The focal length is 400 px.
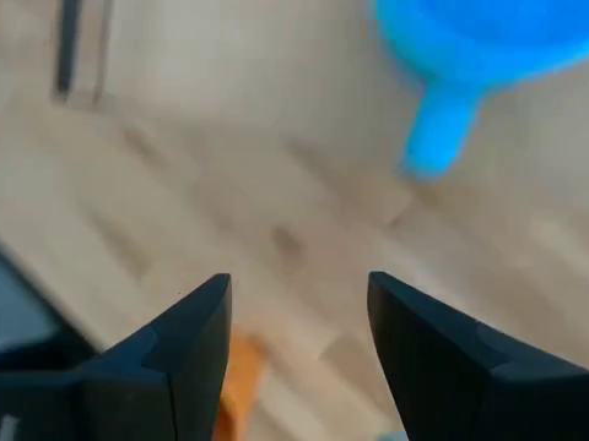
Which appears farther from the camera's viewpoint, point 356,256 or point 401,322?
point 356,256

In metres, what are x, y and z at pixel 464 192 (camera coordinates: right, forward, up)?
(0.145, 0.353, 0.024)

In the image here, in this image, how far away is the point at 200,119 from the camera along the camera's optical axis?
1.265ft

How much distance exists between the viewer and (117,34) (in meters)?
0.234

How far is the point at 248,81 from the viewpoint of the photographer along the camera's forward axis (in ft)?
1.216

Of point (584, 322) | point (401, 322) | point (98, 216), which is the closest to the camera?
point (401, 322)

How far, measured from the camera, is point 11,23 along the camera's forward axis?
1.344ft

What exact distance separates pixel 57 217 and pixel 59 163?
6.2cm

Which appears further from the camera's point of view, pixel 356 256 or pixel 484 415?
pixel 356 256

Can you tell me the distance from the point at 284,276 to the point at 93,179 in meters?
0.232

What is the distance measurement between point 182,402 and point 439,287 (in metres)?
0.342

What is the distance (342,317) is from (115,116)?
1.012 ft

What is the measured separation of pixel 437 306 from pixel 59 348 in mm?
512

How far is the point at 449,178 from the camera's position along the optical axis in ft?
1.157

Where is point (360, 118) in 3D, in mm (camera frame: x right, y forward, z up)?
(57, 359, 91)

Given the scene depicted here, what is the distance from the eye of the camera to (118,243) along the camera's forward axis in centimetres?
42.5

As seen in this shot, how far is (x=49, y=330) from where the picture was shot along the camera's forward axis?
0.462 meters

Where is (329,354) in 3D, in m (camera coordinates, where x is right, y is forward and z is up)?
(0.034, 0.399, -0.133)

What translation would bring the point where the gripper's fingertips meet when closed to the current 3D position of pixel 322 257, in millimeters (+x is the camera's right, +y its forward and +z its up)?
(23, 275, -17)

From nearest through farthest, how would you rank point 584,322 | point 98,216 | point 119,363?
1. point 119,363
2. point 584,322
3. point 98,216

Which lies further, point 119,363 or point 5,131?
point 5,131

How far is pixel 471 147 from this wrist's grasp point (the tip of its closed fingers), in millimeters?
289

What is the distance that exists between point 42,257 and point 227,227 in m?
0.239

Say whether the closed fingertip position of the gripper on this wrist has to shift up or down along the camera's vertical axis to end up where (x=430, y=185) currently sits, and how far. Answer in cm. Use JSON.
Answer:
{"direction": "up", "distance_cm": 4.9}

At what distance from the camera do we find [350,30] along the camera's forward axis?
1.138ft

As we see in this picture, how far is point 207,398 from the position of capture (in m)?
0.079

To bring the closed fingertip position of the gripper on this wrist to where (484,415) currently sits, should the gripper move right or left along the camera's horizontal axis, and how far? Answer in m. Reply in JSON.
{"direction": "right", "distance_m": 0.026}
